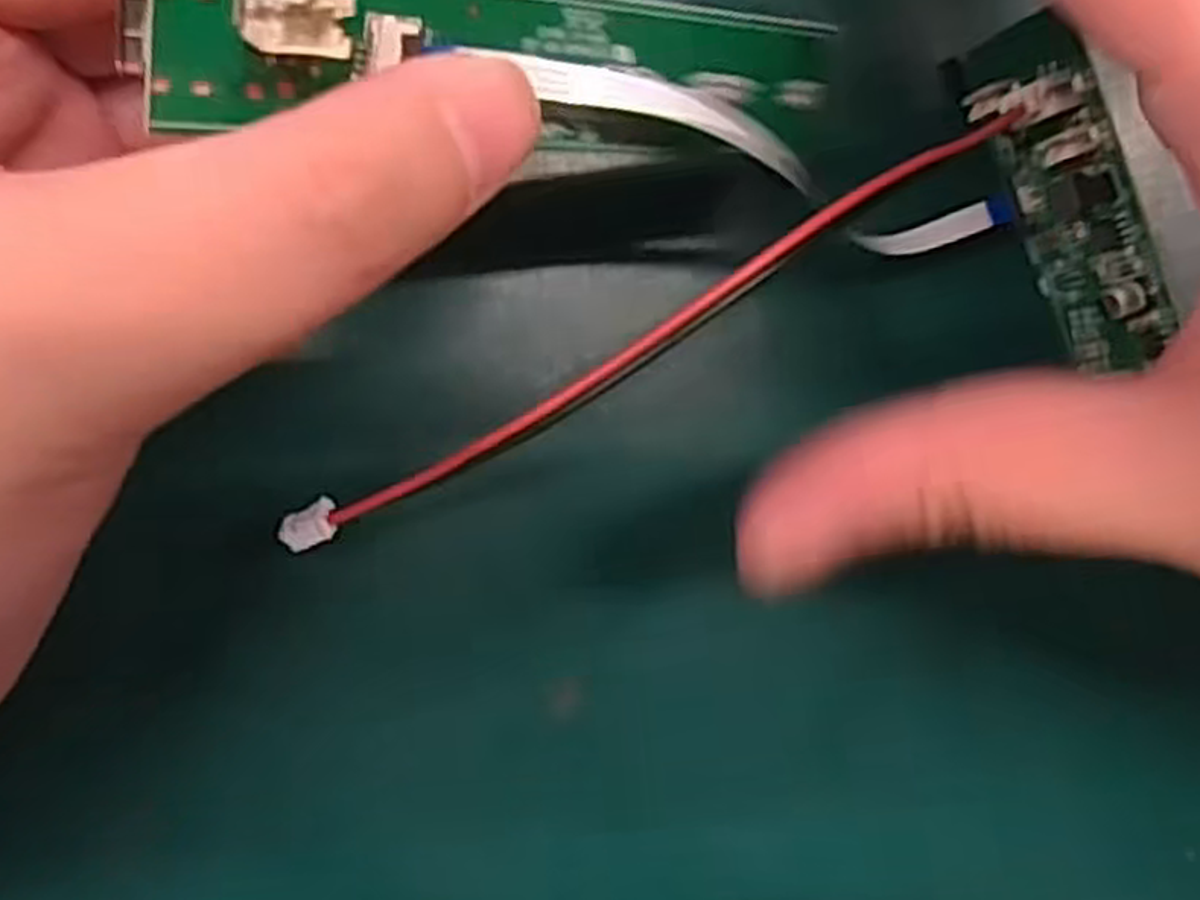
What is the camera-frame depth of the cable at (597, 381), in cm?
15.2
